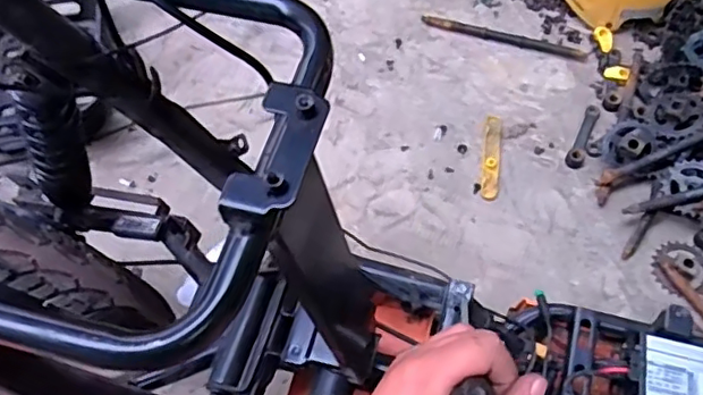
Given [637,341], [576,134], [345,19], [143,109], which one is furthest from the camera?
[345,19]

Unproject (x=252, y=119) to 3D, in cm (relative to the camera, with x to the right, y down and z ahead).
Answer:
(-17.0, -13.4, 113.0)

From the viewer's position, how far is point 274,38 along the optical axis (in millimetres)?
1203

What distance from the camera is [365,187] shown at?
1.036 meters

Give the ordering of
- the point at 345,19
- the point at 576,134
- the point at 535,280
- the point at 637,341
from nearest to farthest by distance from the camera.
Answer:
the point at 637,341 → the point at 535,280 → the point at 576,134 → the point at 345,19

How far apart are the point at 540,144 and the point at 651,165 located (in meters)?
0.177

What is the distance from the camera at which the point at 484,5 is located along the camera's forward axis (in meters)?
1.235

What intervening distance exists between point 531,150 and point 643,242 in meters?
0.231

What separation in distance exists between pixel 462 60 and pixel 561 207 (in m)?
0.339

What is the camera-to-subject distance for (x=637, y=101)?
3.576 feet

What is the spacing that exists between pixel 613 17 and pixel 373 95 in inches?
17.86

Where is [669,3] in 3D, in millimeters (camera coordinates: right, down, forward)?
(568, -345, 1134)

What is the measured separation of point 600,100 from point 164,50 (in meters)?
0.788

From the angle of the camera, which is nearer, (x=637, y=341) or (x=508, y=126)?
(x=637, y=341)

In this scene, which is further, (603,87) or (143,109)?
(603,87)

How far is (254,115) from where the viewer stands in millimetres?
1136

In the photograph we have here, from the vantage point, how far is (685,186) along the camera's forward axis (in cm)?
96.9

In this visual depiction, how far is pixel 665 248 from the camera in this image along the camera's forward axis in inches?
38.48

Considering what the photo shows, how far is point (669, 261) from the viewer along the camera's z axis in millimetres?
964

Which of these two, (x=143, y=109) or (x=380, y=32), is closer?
(x=143, y=109)

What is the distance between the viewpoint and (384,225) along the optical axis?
1.000m

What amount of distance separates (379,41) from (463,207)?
37.5 centimetres

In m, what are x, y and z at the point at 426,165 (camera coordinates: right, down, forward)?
(0.125, -0.053, 1.068)
